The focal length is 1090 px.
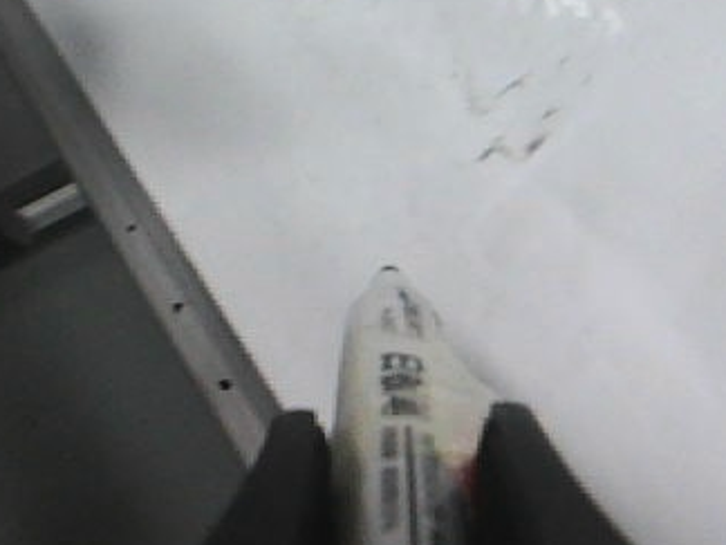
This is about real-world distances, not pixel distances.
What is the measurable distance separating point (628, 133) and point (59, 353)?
3.761ft

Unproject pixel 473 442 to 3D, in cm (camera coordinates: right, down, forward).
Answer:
(1.1, 1.7, 11.4)

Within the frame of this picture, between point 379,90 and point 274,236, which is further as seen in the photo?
point 274,236

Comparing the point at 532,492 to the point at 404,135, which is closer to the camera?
the point at 532,492

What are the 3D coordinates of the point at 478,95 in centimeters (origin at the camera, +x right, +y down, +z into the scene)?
(2.8, -4.2, 25.9)

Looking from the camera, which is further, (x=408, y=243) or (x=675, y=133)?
(x=408, y=243)

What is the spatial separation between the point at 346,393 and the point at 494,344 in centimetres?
13.1

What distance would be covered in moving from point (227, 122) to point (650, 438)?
15.2 cm

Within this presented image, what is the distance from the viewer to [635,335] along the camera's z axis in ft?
0.765

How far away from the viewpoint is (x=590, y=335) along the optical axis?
240 millimetres

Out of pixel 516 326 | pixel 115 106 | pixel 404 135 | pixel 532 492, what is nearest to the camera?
pixel 532 492

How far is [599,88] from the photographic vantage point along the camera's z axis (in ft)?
0.784

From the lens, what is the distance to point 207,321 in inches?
12.52

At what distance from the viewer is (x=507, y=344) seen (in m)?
0.253

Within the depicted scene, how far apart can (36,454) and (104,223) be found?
0.989 meters

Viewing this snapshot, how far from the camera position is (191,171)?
326 millimetres

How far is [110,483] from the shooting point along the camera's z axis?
1.231m

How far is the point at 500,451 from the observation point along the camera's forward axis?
10.1cm

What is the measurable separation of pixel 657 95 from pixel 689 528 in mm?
90

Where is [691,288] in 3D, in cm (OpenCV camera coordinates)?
(6.8, 0.3, 22.5)

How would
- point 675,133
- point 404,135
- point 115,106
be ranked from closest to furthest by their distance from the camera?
point 675,133
point 404,135
point 115,106

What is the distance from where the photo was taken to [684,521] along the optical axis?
0.742ft
